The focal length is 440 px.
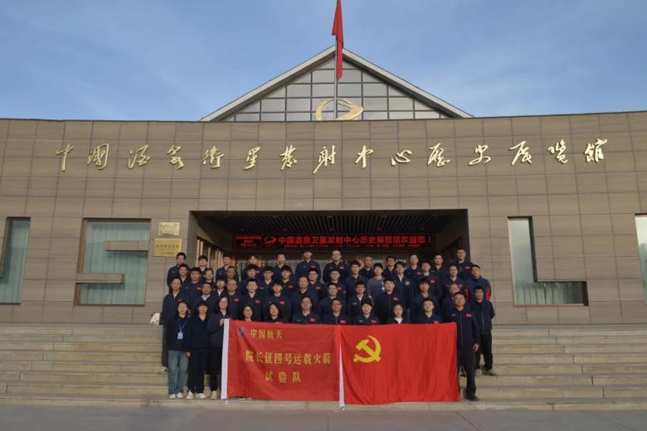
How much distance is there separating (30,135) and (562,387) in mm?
14411

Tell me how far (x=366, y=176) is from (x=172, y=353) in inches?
301

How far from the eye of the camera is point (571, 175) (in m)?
12.1

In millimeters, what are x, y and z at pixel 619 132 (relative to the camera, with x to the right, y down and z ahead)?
(8230, -2320, 12242)

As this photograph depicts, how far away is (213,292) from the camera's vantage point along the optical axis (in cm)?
745

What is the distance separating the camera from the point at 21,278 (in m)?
12.2

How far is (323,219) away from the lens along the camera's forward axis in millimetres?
14047

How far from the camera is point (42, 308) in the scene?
38.8 ft

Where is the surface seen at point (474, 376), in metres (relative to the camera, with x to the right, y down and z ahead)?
(2.23, 2.37, 6.47)

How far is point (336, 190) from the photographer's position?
1257 cm

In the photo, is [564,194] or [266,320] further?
[564,194]

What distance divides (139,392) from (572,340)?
25.1 feet

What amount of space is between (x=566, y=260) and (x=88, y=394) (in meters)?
11.4

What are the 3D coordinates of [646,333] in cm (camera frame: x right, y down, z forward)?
(623, 228, 848)

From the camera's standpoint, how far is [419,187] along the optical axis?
41.0ft

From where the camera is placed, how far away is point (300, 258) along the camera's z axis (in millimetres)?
17453

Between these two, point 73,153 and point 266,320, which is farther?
point 73,153

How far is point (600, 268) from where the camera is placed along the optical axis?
1162cm

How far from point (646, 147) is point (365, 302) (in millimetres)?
10290

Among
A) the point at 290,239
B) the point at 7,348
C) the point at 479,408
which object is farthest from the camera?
the point at 290,239

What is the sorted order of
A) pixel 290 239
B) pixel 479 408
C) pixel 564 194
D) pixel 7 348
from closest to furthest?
1. pixel 479 408
2. pixel 7 348
3. pixel 564 194
4. pixel 290 239

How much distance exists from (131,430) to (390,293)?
4395 mm

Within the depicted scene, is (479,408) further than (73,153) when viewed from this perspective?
No
